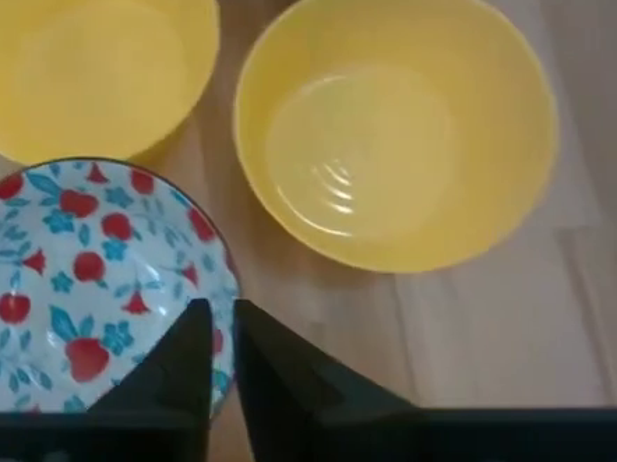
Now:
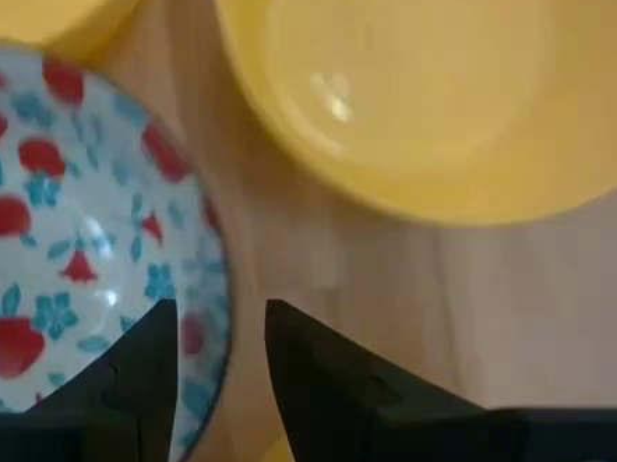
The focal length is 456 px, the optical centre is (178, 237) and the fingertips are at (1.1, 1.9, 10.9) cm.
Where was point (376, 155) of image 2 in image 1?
[343, 228]
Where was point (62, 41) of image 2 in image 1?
[138, 157]
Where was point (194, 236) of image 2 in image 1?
[219, 279]
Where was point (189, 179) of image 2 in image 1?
[217, 240]
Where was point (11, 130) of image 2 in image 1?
[100, 209]
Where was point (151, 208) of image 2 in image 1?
[190, 261]
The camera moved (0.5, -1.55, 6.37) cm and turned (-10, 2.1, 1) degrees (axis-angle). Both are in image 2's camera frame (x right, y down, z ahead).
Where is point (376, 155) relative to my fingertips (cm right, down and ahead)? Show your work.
Same point in image 1: (343, 228)
Lens distortion: small
Without the rotation = (343, 228) rotated by (10, -2.1, -1) degrees = (326, 145)
Disparity in x = 326 - 376 = -50 px
Pixels from centre = 326 - 178 = 148 px
Depth = (focal length * move right - pixels from centre * move ahead) / disparity = (456 * 0.5 - 148 * 6.37) / (-50) = (228 - 942.76) / (-50) = -714.76 / (-50) = 14.3 cm
Right of the camera = (x - centre x) * depth / focal length = (376 - 178) * 14.3 / 456 = 6.2 cm
Down from the camera = (y - centre y) * depth / focal length = (155 - 237) * 14.3 / 456 = -2.6 cm
From the fingertips = (right, down, depth) - fingertips = (6.2, -2.6, 14.3) - (1.1, 1.9, 10.9) = (5.1, -4.5, 3.4) cm
Would the fingertips close on that exact spot? no
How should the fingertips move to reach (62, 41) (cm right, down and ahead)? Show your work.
Same point in image 1: (138, 157)
Lens distortion: small
Without the rotation = (138, 157) rotated by (10, -2.1, -1) degrees = (117, 72)
Disparity in x = 117 - 62 = 55 px
Pixels from centre = 117 - 178 = -61 px
Depth = (focal length * move right - pixels from centre * move ahead) / disparity = (456 * 0.5 - (-61) * 6.37) / 55 = (228 - (-388.57)) / 55 = 616.57 / 55 = 11.2 cm
Right of the camera = (x - centre x) * depth / focal length = (62 - 178) * 11.2 / 456 = -2.8 cm
Down from the camera = (y - centre y) * depth / focal length = (41 - 237) * 11.2 / 456 = -4.8 cm
From the fingertips = (right, down, depth) - fingertips = (-2.8, -4.8, 11.2) - (1.1, 1.9, 10.9) = (-3.9, -6.7, 0.3) cm
Would the fingertips close on that exact spot? no
